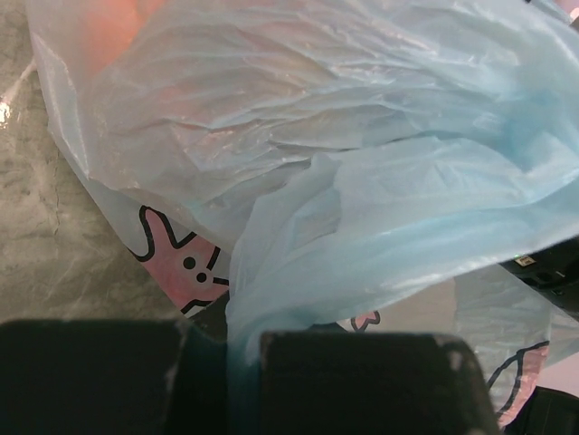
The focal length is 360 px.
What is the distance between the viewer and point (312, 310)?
0.084m

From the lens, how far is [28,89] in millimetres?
162

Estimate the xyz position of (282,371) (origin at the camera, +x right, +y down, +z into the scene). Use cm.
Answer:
(0.0, 1.3, 3.1)

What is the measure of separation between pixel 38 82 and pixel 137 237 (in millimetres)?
86

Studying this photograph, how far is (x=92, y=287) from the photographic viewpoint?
185 mm

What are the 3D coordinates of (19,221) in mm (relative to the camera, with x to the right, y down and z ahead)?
(-125, 1, 163)

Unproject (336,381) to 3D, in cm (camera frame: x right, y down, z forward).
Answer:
(0.4, 1.4, 3.1)

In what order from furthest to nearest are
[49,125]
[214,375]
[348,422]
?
[49,125]
[214,375]
[348,422]

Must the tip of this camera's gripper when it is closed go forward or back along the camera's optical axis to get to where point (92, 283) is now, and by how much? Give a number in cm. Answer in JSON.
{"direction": "forward", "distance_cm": 3.6}

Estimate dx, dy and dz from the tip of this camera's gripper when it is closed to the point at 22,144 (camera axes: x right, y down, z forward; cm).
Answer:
(-11.7, -5.2, 1.2)

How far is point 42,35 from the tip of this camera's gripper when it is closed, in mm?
146

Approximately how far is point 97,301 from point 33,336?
0.175 metres

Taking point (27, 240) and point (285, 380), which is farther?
point (27, 240)

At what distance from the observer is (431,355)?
0.032 m

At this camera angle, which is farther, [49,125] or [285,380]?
[49,125]

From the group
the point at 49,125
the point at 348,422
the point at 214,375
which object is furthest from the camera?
the point at 49,125

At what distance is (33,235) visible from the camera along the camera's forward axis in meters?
0.167

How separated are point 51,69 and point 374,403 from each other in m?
0.195

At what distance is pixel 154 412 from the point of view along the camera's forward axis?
30 millimetres

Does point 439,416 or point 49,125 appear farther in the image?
point 49,125

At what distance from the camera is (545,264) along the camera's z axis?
14.2cm

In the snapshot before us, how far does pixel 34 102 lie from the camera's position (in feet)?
0.536

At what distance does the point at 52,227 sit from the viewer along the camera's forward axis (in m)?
0.172

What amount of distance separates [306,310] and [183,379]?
4.9 centimetres

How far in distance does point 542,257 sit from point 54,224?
220 millimetres

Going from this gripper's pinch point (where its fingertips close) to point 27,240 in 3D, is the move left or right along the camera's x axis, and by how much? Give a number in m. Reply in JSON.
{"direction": "left", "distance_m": 0.117}
